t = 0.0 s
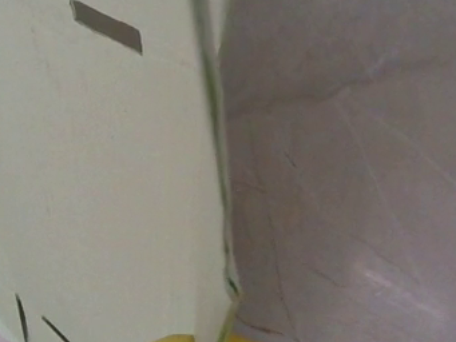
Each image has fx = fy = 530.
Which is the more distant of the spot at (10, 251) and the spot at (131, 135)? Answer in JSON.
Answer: {"estimate": "spot at (10, 251)"}
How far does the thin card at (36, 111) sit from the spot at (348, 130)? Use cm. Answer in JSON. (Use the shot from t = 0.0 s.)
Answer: {"estimate_cm": 10.5}
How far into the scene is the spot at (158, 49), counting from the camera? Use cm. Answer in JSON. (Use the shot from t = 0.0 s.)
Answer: {"estimate_cm": 14.5}
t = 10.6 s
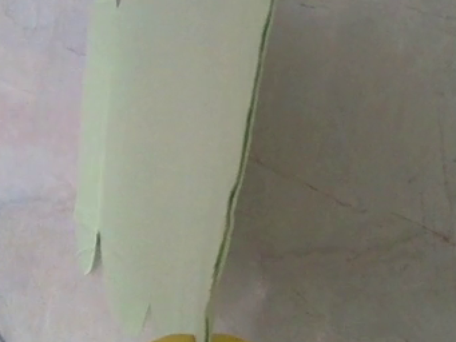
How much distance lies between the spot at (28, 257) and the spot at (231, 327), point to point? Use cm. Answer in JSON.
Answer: {"estimate_cm": 19.9}
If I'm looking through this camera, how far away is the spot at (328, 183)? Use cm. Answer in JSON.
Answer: {"estimate_cm": 24.6}
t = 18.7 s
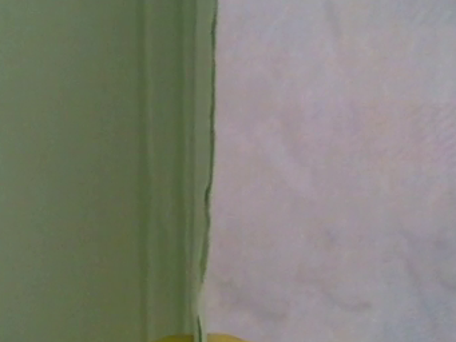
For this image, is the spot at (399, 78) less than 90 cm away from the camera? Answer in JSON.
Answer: {"estimate": true}
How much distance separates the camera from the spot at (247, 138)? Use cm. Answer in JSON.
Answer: {"estimate_cm": 23.3}
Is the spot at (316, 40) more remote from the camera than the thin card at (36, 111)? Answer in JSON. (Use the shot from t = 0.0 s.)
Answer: {"estimate": false}
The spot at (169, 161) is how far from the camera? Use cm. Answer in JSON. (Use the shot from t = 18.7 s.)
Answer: {"estimate_cm": 17.7}
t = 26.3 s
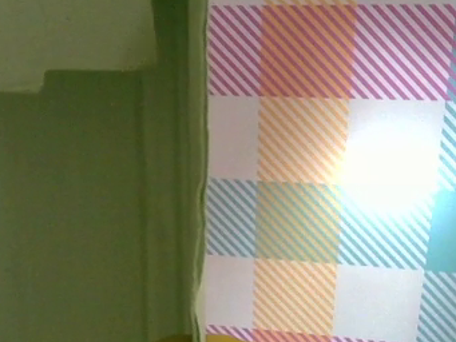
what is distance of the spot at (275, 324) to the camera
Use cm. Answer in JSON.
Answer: {"estimate_cm": 59.3}
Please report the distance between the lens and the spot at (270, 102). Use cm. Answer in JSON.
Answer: {"estimate_cm": 52.7}
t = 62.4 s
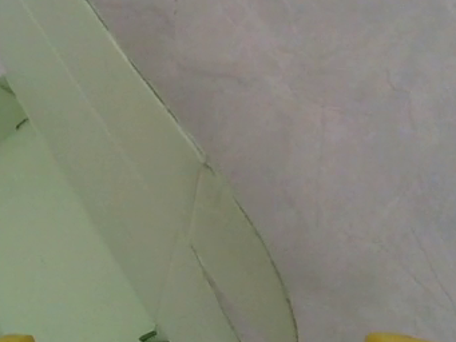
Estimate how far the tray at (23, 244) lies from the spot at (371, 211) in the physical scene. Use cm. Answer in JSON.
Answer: {"estimate_cm": 17.5}
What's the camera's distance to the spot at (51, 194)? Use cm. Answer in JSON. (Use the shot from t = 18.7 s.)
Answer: {"estimate_cm": 14.5}
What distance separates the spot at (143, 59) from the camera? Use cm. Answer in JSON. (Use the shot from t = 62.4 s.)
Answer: {"estimate_cm": 28.0}
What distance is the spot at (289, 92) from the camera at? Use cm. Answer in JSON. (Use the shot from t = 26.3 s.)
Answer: {"estimate_cm": 52.3}
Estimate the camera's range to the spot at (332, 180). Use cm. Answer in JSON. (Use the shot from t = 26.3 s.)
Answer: {"estimate_cm": 54.2}
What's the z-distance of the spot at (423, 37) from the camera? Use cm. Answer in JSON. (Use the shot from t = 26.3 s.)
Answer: {"estimate_cm": 49.5}
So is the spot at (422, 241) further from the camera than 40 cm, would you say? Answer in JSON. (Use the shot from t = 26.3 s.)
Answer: {"estimate": true}
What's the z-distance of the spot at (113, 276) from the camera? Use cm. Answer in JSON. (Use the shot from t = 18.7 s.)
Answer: {"estimate_cm": 16.5}
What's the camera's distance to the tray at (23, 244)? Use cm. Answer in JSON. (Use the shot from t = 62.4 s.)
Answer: {"estimate_cm": 27.0}
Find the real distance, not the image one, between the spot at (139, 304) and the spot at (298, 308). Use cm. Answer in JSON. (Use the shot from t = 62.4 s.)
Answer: {"estimate_cm": 7.5}
